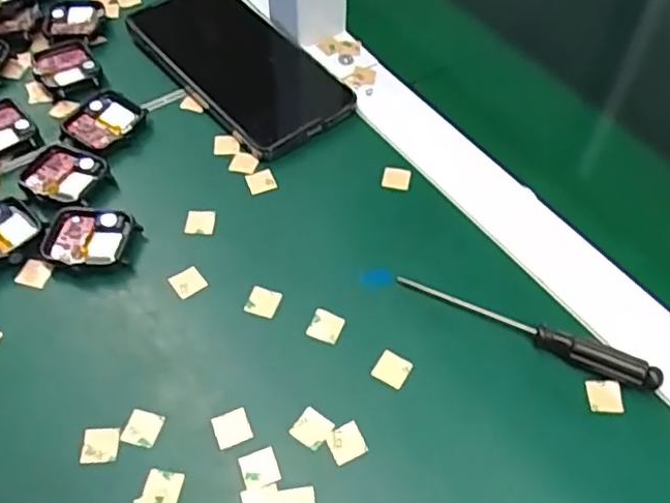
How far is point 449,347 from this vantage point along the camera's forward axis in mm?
325

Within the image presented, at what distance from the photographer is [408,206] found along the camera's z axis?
1.248 feet

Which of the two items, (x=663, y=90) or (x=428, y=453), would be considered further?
(x=663, y=90)

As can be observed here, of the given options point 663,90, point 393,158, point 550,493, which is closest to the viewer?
point 550,493

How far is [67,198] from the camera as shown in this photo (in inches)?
14.69

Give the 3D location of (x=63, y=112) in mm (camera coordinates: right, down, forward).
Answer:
(-172, -88, 423)

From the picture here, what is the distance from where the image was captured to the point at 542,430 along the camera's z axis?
30.0 centimetres

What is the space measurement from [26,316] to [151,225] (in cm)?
7.9

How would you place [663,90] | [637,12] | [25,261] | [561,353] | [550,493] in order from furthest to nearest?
[663,90], [637,12], [25,261], [561,353], [550,493]

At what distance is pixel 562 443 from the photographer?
0.973 feet

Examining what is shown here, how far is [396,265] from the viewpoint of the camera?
0.355 metres

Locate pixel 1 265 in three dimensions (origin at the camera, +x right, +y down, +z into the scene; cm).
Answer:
(-17.4, 0.7, 35.1)

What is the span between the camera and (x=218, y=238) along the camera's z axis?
14.54 inches

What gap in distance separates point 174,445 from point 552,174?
726mm

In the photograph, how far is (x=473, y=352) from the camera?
322 millimetres

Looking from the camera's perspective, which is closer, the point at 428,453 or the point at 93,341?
the point at 428,453

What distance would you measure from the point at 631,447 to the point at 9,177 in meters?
0.363

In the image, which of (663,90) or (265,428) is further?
(663,90)

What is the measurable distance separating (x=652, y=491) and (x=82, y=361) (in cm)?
27.0

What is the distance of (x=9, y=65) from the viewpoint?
0.445 metres

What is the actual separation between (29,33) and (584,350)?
0.413m

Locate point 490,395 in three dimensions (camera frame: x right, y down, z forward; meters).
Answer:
(0.074, 0.069, 0.311)
